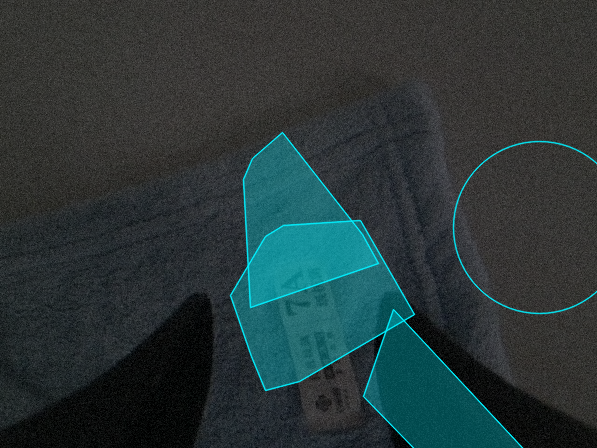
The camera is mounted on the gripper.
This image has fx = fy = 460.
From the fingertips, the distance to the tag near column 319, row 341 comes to 4 cm.
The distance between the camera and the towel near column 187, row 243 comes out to 18 cm.
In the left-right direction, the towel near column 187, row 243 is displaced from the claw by 4 cm left.
